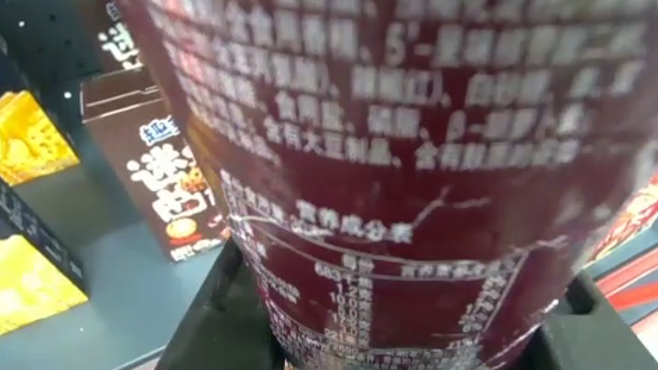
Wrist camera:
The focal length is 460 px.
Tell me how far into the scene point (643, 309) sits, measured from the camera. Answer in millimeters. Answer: ~1091 mm
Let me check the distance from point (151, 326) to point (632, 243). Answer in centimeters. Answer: ~84.9 cm
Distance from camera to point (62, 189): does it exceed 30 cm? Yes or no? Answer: Yes
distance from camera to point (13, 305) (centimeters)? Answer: ~32.1 cm
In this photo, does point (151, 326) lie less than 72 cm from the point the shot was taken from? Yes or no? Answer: Yes
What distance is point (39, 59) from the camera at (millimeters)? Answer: ~437 mm
